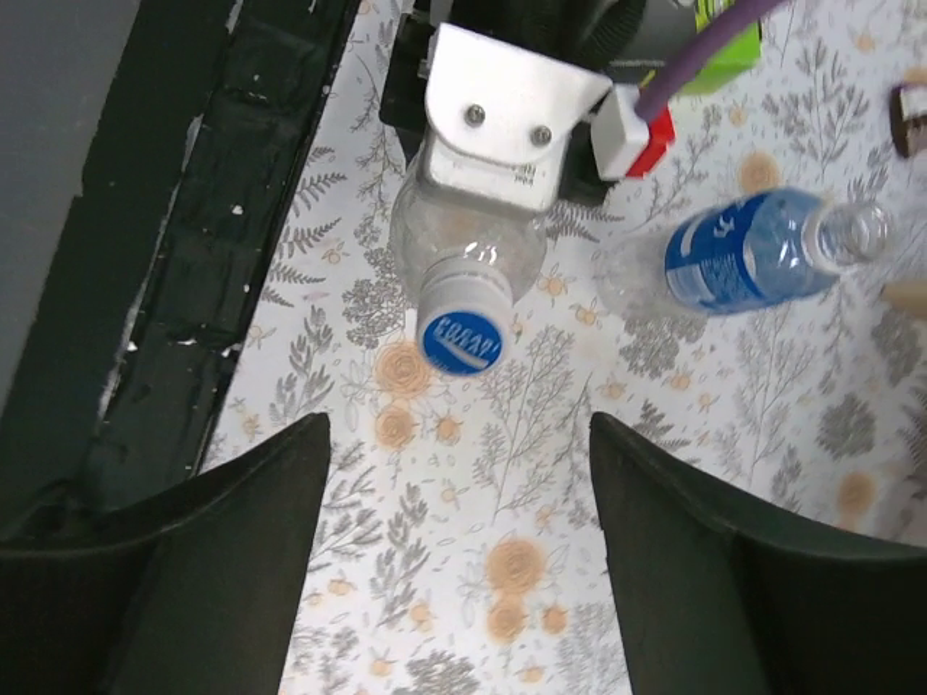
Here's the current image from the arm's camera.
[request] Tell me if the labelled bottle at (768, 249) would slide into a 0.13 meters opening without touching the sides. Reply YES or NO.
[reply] YES.
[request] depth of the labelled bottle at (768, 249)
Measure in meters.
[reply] 0.269 meters.
